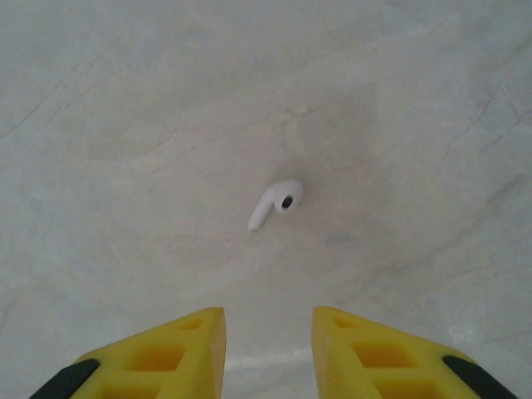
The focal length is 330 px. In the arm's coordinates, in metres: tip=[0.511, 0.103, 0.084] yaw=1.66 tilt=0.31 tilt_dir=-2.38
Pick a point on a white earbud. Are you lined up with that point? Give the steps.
White earbud: pixel (277, 202)
Where the gripper would land: (293, 244)
Offset right in the image ≈ -0.007 m
Offset up in the image ≈ 0.021 m
Image right, in the arm's axes = (cos(yaw), sin(yaw)) = (cos(1.66), sin(1.66)) = (-0.089, 0.996)
Image up, in the arm's axes = (-sin(yaw), cos(yaw)) = (-0.996, -0.089)
Move = offset right · image right + offset up · image up = -0.007 · (-0.089, 0.996) + 0.021 · (-0.996, -0.089) = (-0.020, -0.009) m
Target = tip + move = (0.511, 0.103) + (-0.020, -0.009) = (0.491, 0.094) m
Length of the move = √((-0.020)² + (-0.009)²) = 0.022 m
Lined up (within 0.02 m)? 0.022 ≥ 0.02, so no
